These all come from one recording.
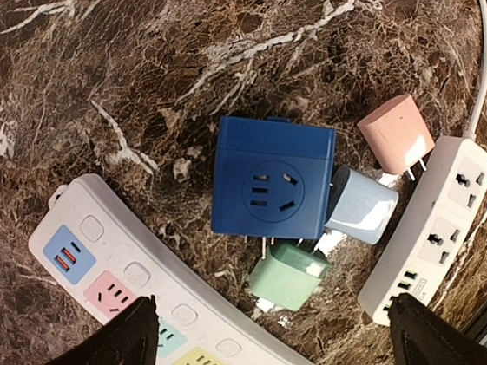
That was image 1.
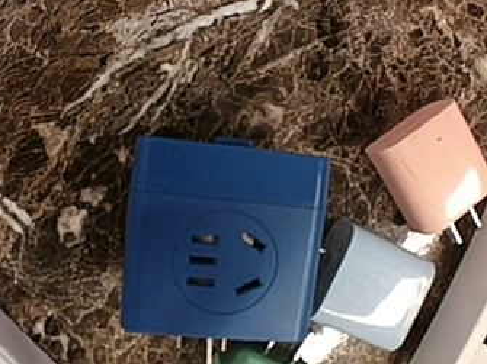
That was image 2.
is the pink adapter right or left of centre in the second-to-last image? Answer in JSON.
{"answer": "right"}
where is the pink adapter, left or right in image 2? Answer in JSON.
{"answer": "right"}
